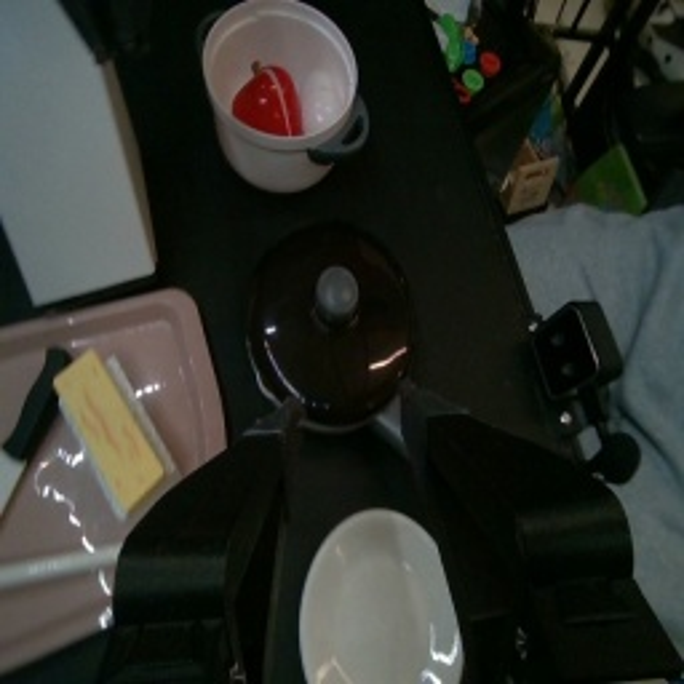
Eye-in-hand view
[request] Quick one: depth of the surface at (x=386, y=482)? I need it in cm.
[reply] 31.2 cm.
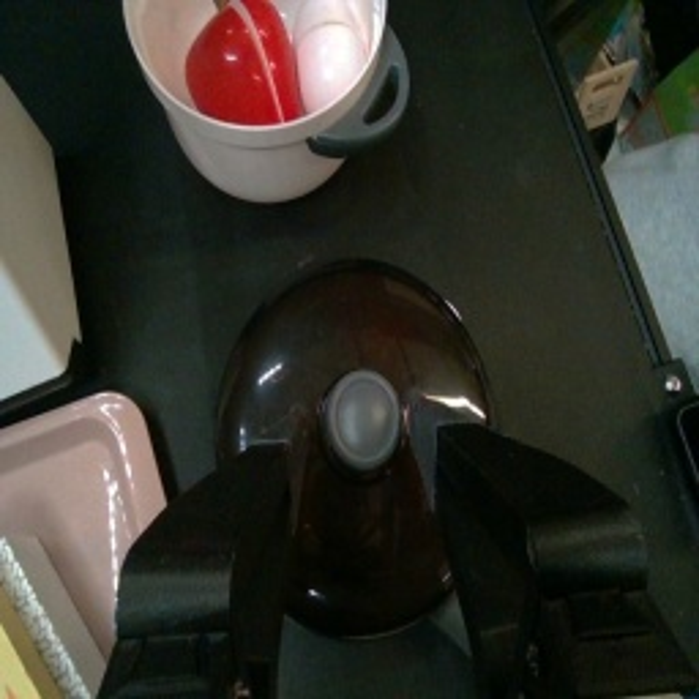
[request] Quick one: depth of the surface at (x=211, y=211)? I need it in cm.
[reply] 25.4 cm.
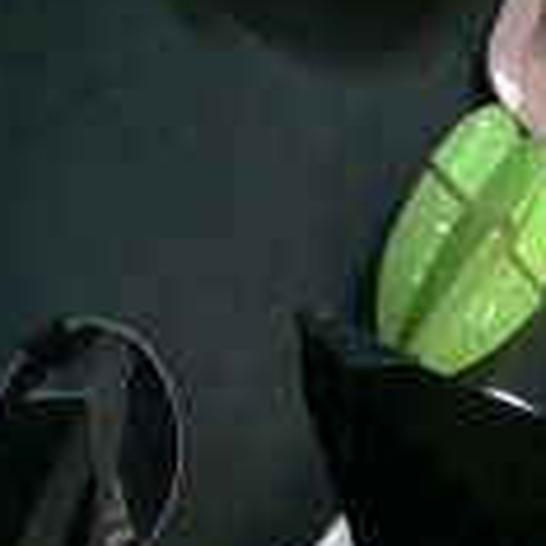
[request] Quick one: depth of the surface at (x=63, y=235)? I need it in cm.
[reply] 35.5 cm.
